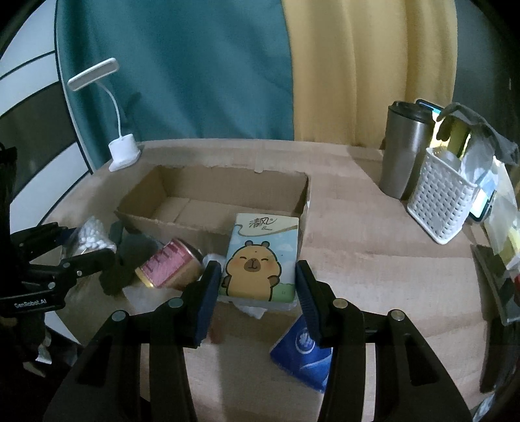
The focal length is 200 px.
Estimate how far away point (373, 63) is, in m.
0.30
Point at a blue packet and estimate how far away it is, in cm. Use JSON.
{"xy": [296, 353], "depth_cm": 14.3}
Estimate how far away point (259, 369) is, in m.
0.15
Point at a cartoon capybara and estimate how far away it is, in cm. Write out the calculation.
Position in the image: (253, 270)
Edges: (225, 265), (281, 272)
Size in pixels = sqrt((281 - 225)^2 + (272 - 265)^2) = 56 px
Actual size: about 3.3 cm
Distance = focal length * actual size / size in pixels = 200 * 3.3 / 56 = 11.8 cm
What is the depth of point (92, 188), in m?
0.44
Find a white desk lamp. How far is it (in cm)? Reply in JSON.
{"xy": [125, 153], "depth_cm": 49.0}
